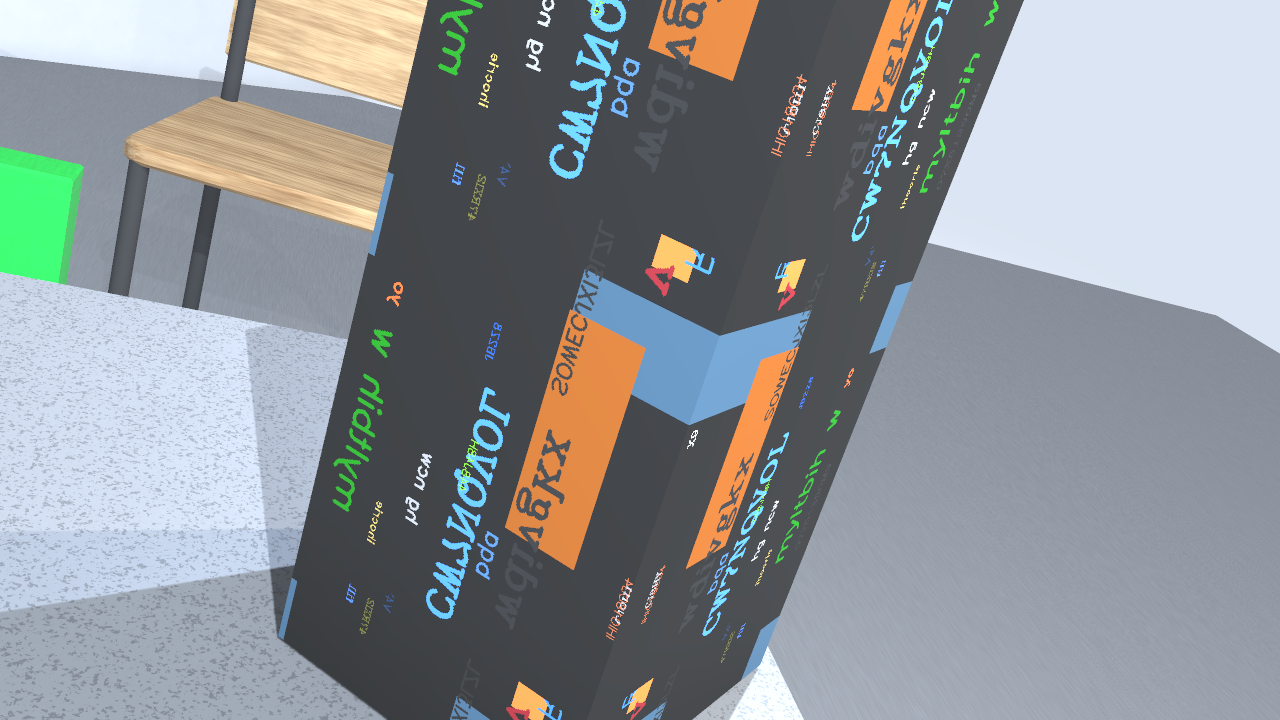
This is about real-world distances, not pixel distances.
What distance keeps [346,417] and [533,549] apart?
0.161ft

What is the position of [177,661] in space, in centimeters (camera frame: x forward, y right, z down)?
(25.2, -9.3, 6.1)

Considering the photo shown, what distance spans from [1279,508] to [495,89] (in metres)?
3.56

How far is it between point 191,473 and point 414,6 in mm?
1843

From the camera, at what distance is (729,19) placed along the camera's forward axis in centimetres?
19.2

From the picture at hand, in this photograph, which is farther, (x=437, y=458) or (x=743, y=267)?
(x=437, y=458)

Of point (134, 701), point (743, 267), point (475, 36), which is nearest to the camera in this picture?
point (743, 267)

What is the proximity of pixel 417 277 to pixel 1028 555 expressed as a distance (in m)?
2.47

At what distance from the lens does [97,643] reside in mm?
249

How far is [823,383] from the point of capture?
257 mm

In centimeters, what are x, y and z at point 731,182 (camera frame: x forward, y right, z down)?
(19.6, 1.4, -2.8)

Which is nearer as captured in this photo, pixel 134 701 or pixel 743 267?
pixel 743 267

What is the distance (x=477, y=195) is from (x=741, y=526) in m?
0.09

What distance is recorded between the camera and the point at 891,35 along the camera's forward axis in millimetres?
206

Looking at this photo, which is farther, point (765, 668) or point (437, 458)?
point (765, 668)

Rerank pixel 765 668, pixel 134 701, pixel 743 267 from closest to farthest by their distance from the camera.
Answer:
1. pixel 743 267
2. pixel 134 701
3. pixel 765 668

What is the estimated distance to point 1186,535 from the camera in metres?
2.91

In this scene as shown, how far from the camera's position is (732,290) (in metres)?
0.20

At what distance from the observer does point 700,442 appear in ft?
0.70

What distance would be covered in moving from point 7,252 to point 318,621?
1.56m

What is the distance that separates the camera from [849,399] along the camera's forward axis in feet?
0.91

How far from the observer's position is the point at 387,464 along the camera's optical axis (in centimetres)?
24.3

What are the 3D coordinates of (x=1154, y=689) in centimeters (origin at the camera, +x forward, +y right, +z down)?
(215.2, 88.4, 56.6)
